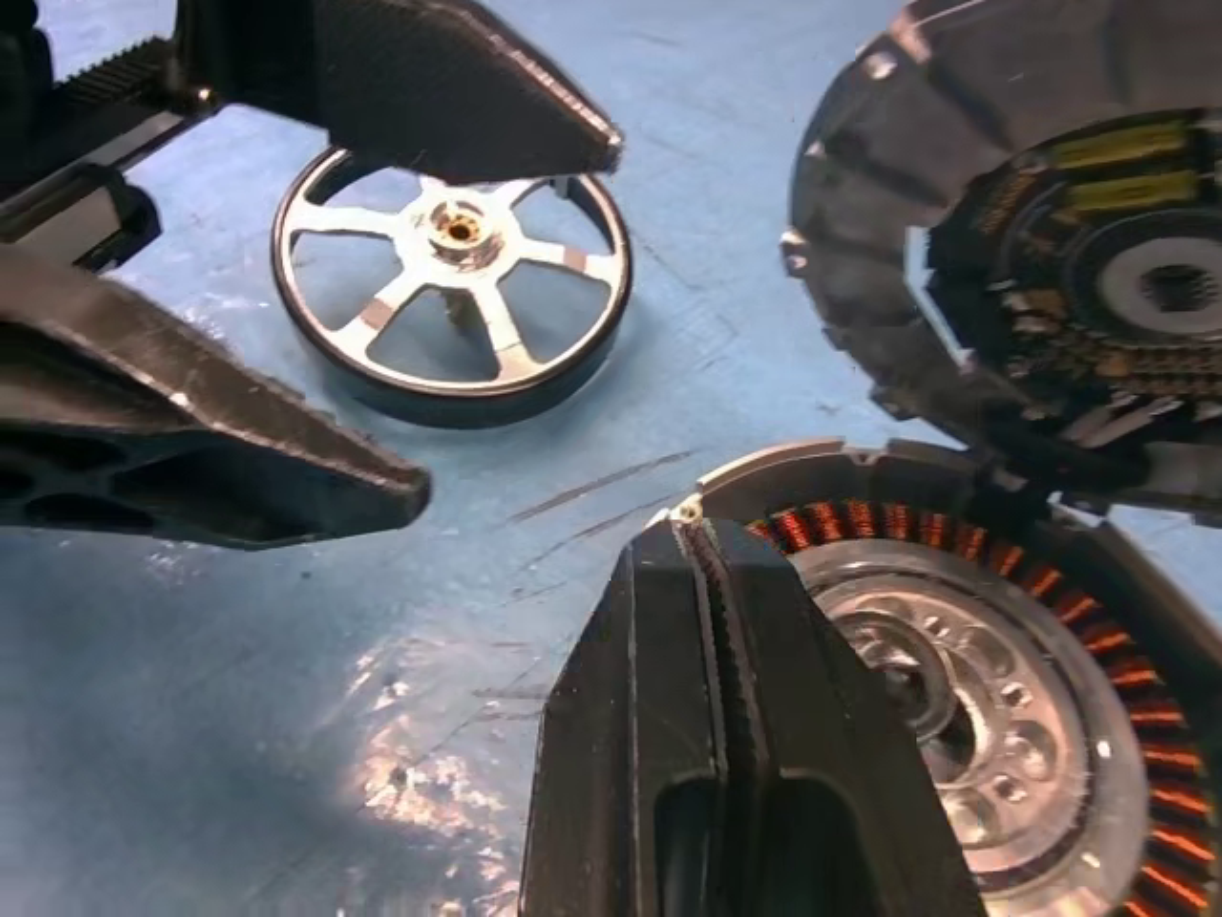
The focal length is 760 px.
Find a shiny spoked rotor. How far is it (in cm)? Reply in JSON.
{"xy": [461, 239], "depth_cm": 17.6}
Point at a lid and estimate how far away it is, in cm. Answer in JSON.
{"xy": [1024, 151], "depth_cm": 7.8}
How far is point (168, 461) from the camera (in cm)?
7.9
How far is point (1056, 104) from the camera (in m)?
0.072
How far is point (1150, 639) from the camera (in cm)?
11.5
